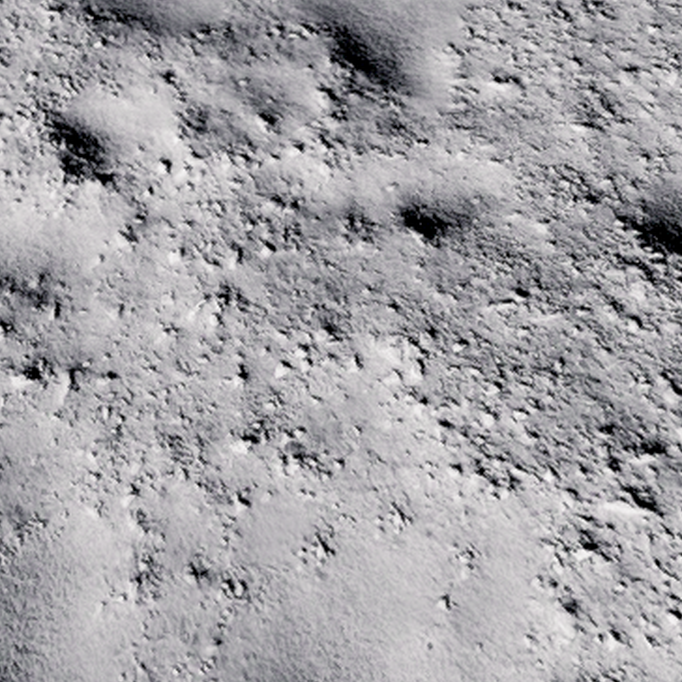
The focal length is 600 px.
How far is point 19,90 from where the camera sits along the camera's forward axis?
4293mm

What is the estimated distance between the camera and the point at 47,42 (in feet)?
14.5

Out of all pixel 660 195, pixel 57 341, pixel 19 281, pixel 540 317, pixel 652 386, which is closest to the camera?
pixel 652 386

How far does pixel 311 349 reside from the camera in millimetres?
3140

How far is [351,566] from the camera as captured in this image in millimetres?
2638

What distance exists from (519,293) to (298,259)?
123cm

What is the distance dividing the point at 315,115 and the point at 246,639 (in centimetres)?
298

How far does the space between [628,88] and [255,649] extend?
142 inches

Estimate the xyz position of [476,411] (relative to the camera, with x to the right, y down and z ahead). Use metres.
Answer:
(0.65, 0.33, 2.80)

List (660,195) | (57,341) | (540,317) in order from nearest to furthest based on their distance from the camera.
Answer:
(540,317) → (660,195) → (57,341)

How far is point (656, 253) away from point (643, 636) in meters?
1.81

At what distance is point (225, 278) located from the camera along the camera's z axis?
136 inches

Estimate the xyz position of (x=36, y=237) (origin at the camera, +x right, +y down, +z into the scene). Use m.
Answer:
(-1.85, -0.64, 3.82)

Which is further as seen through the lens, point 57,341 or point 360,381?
point 57,341

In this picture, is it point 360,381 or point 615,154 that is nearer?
point 360,381

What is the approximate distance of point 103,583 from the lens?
284cm

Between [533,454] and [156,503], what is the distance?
1789 millimetres

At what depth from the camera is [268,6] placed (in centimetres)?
428

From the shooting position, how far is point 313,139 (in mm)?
3746

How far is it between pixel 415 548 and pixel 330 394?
2.75 ft

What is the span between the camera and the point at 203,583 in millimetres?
2751

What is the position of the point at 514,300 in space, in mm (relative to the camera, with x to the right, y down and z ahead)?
(896, -207, 3016)
